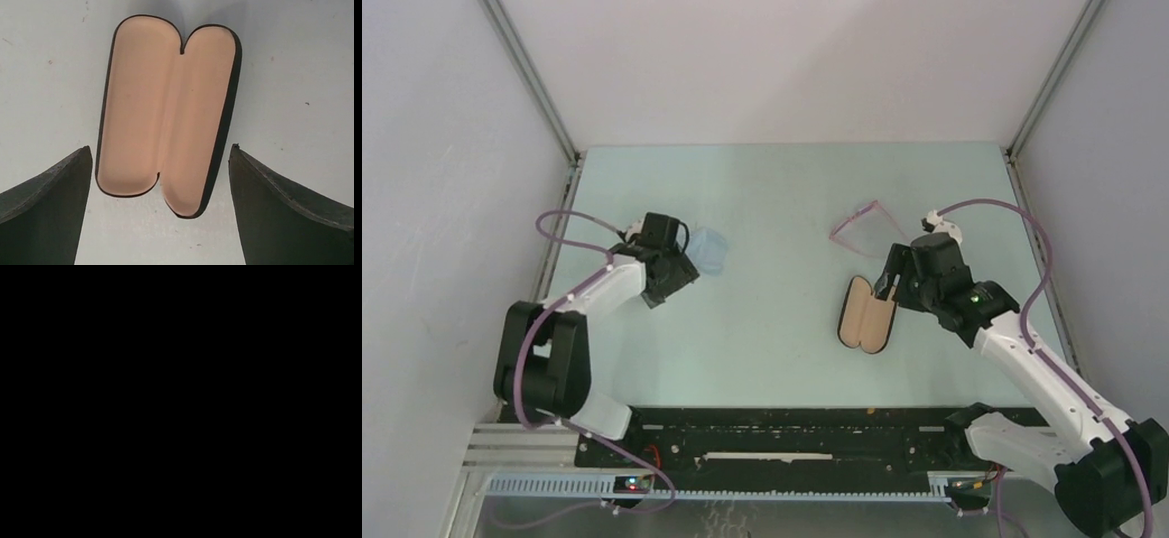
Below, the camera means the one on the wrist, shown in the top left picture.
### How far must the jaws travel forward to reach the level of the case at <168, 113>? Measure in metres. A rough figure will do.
Around 0.10 metres to go.

